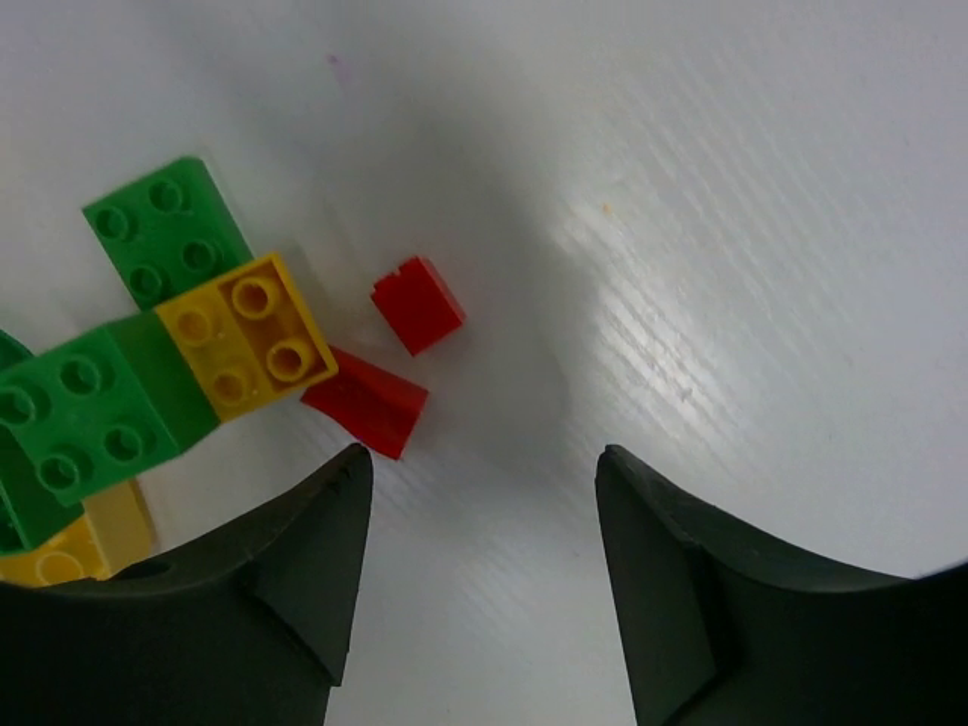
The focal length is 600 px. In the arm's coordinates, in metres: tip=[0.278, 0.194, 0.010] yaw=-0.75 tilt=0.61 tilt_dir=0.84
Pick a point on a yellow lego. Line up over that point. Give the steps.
Yellow lego: at (250, 341)
Going straight down, the gripper lands at: (484, 428)
Offset right in the picture ≈ -0.054 m
Offset up in the picture ≈ 0.032 m
Picture right, in the arm's axes = (cos(yaw), sin(yaw)) = (cos(-0.75), sin(-0.75)) = (0.732, -0.682)
Picture up, in the arm's axes = (-sin(yaw), cos(yaw)) = (0.682, 0.732)
Move = offset right × picture right + offset up × picture up = -0.054 × (0.732, -0.682) + 0.032 × (0.682, 0.732) = (-0.018, 0.060) m
New position = tip + move = (0.278, 0.194) + (-0.018, 0.060) = (0.260, 0.254) m
Distance to move = √((-0.018)² + 0.060²) = 0.063 m
Lined up before moving (within 0.02 m)? 0.063 ≥ 0.02, so no
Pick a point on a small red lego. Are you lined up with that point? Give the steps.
Small red lego: at (415, 301)
Going straight down, the gripper lands at: (484, 428)
Offset right in the picture ≈ -0.017 m
Offset up in the picture ≈ 0.039 m
Picture right, in the arm's axes = (cos(yaw), sin(yaw)) = (cos(-0.75), sin(-0.75)) = (0.732, -0.682)
Picture up, in the arm's axes = (-sin(yaw), cos(yaw)) = (0.682, 0.732)
Move = offset right × picture right + offset up × picture up = -0.017 × (0.732, -0.682) + 0.039 × (0.682, 0.732) = (0.014, 0.040) m
New position = tip + move = (0.278, 0.194) + (0.014, 0.040) = (0.292, 0.234) m
Distance to move = √(0.014² + 0.040²) = 0.042 m
Lined up (within 0.02 m)? 0.042 ≥ 0.02, so no
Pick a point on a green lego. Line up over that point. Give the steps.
Green lego: at (170, 235)
Going straight down, the gripper lands at: (484, 428)
Offset right in the picture ≈ -0.079 m
Offset up in the picture ≈ 0.056 m
Picture right, in the arm's axes = (cos(yaw), sin(yaw)) = (cos(-0.75), sin(-0.75)) = (0.732, -0.682)
Picture up, in the arm's axes = (-sin(yaw), cos(yaw)) = (0.682, 0.732)
Move = offset right × picture right + offset up × picture up = -0.079 × (0.732, -0.682) + 0.056 × (0.682, 0.732) = (-0.020, 0.095) m
New position = tip + move = (0.278, 0.194) + (-0.020, 0.095) = (0.258, 0.289) m
Distance to move = √((-0.020)² + 0.095²) = 0.097 m
Lined up before moving (within 0.02 m)? 0.097 ≥ 0.02, so no
